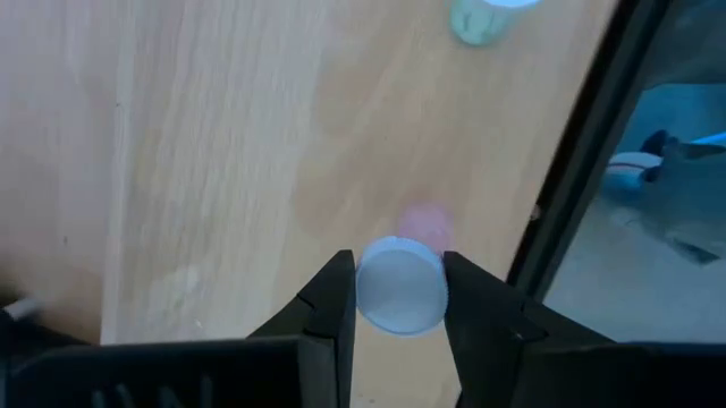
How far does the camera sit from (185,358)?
0.03 m

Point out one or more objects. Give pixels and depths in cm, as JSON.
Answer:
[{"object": "pink-tinted bottle", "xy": [399, 287], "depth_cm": 9.7}]

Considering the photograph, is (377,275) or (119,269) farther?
(119,269)

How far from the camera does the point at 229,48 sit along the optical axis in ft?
0.52

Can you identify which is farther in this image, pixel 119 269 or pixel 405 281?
pixel 119 269

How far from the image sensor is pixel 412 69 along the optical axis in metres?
0.15

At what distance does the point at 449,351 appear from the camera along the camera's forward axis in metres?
0.18

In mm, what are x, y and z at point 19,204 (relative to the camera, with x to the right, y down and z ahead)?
(-235, -2, 247)

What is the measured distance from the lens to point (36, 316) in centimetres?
26.7

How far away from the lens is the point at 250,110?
16.5 centimetres

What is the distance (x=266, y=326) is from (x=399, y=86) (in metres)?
0.12

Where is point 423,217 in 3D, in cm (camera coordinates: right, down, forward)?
(2.6, 0.4, 16.5)

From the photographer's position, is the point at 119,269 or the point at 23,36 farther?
the point at 23,36

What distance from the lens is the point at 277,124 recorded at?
165 mm

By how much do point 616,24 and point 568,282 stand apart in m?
0.16

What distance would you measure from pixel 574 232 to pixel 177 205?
203 mm

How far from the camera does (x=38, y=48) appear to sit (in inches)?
8.62

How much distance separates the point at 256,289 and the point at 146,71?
115 mm
